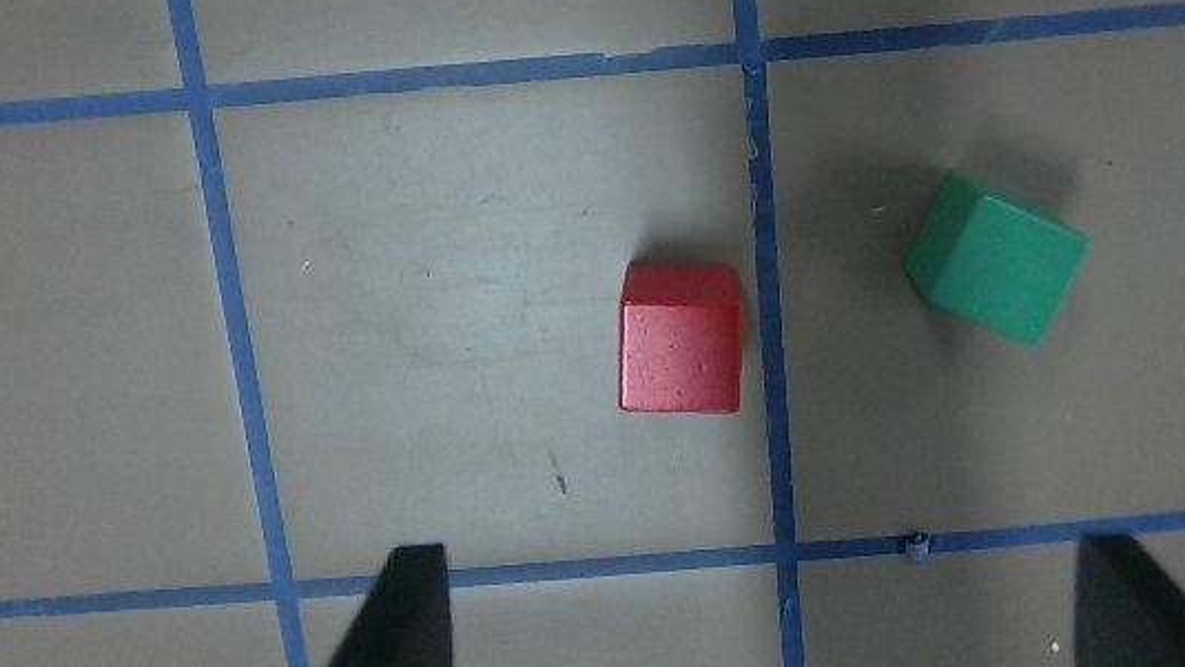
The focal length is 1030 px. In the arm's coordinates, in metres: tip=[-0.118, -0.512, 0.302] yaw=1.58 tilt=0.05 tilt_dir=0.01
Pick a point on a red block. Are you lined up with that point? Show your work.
Red block: at (681, 311)
Where the gripper would land: (707, 213)
Error right in the picture ≈ -0.012 m
Error up in the picture ≈ -0.030 m
Picture right, in the arm's axes = (cos(yaw), sin(yaw)) = (cos(1.58), sin(1.58)) = (-0.009, 1.000)
Picture up, in the arm's axes = (-sin(yaw), cos(yaw)) = (-1.000, -0.009)
Move = error right × picture right + error up × picture up = -0.012 × (-0.009, 1.000) + (-0.030) × (-1.000, -0.009) = (0.030, -0.012) m
Target = tip + move = (-0.118, -0.512) + (0.030, -0.012) = (-0.088, -0.524) m
Distance to move = √(0.030² + (-0.012)²) = 0.032 m
Lined up (within 0.02 m)? 0.032 ≥ 0.02, so no
